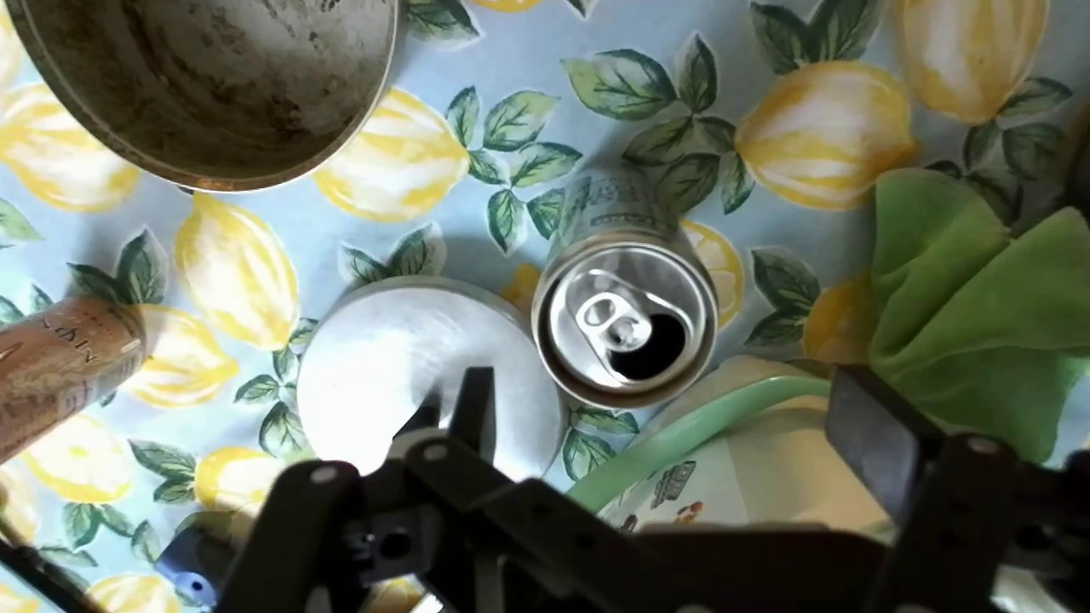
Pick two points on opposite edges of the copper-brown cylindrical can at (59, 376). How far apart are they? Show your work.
Real size: about 5.3 cm
Endpoints: (23, 320), (81, 409)
Size in pixels = sqrt((81 - 23)^2 + (409 - 320)^2) = 106 px
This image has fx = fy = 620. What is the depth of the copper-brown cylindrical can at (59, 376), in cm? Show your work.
Depth = focal length * real size / size in pixels = 620 * 5.3 / 106 = 31.0 cm
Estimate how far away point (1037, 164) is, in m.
0.299
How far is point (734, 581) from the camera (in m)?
0.085
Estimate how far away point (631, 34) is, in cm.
29.2
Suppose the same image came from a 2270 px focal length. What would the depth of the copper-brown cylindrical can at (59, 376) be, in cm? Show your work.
Depth = focal length * real size / size in pixels = 2270 * 5.3 / 106 = 113.5 cm
